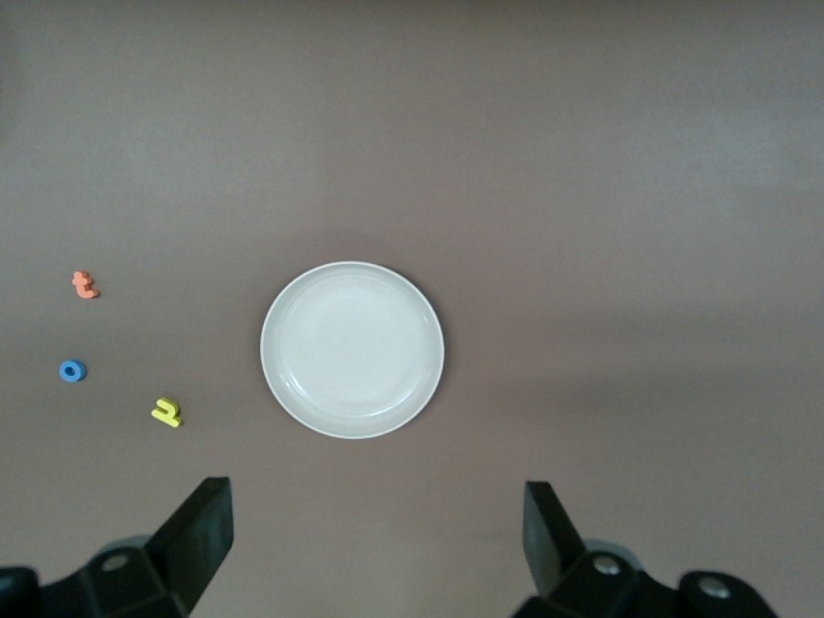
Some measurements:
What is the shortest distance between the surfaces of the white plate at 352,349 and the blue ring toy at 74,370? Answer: about 21.3cm
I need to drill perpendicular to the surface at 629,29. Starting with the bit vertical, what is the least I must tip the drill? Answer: about 0°
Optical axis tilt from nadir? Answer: about 10°
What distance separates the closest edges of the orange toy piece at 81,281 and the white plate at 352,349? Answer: about 19.2cm
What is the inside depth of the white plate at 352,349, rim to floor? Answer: about 1.7cm
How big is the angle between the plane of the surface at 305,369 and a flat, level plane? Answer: about 4°
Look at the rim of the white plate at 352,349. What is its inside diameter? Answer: about 18.8cm
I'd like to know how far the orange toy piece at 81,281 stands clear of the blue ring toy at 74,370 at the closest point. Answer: about 7.3cm
